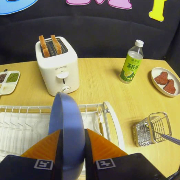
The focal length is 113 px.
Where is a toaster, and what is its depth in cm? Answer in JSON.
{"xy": [57, 68], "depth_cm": 30.8}
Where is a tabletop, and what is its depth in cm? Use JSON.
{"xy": [106, 81], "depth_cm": 46.2}
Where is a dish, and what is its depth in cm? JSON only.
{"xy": [166, 81], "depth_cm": 43.0}
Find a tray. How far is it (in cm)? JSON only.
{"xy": [4, 82], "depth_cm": 44.7}
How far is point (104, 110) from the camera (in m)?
0.287
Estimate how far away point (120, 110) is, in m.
0.365
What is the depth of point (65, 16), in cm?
42.0
